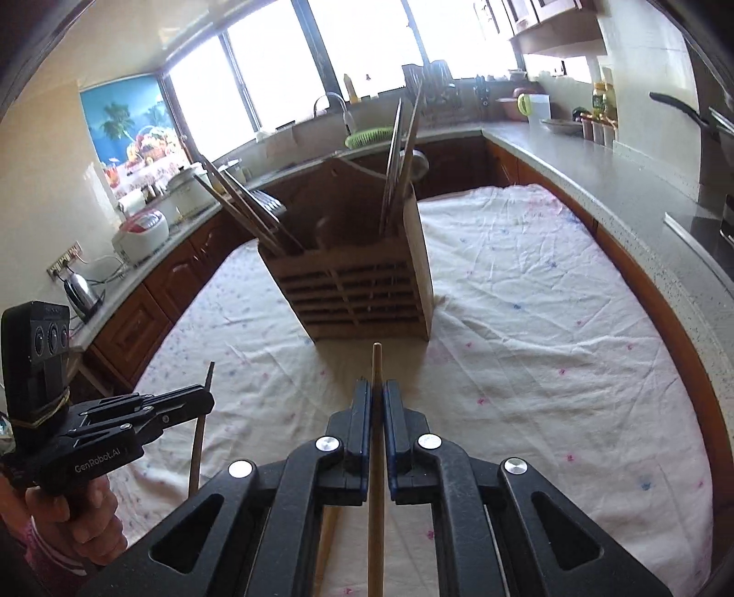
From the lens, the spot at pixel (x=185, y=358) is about 39 centimetres away.
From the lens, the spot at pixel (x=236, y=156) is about 171 centimetres away.
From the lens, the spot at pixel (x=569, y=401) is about 19 centimetres away.
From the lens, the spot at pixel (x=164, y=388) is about 35 centimetres away.
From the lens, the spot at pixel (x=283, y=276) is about 27 centimetres away.
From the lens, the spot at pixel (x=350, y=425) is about 9 centimetres away.
